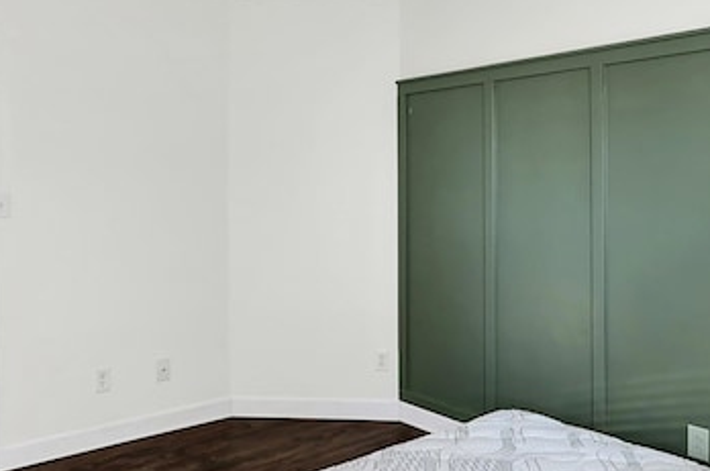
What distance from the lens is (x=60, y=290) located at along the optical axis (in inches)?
140

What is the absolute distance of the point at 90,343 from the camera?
367 cm

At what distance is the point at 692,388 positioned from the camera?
263 cm

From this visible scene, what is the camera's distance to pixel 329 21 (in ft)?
12.9

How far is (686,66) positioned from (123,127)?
2791mm

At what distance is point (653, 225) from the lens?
2702 mm

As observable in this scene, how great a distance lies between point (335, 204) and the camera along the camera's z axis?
4002 mm

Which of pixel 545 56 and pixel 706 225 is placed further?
pixel 545 56

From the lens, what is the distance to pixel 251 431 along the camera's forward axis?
12.8 feet

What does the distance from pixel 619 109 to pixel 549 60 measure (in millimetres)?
433

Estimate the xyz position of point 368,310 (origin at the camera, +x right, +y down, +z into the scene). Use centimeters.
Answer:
(8, 44, 400)

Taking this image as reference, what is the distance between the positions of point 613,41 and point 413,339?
1.95m

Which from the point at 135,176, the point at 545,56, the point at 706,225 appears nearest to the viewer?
the point at 706,225

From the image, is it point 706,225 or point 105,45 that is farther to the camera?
point 105,45

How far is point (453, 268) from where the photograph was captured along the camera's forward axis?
363 centimetres

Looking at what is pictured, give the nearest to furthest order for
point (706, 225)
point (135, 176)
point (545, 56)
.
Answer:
point (706, 225), point (545, 56), point (135, 176)

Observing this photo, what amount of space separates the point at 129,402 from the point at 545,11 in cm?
299

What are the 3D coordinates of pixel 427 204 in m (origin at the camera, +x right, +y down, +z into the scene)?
(0.41, -0.18, 3.76)

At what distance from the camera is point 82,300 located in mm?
3638

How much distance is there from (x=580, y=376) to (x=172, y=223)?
2.34m

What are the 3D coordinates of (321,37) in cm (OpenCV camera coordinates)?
(-20, -117, 394)

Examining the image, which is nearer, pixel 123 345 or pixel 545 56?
pixel 545 56

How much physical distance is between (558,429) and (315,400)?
1.87 meters
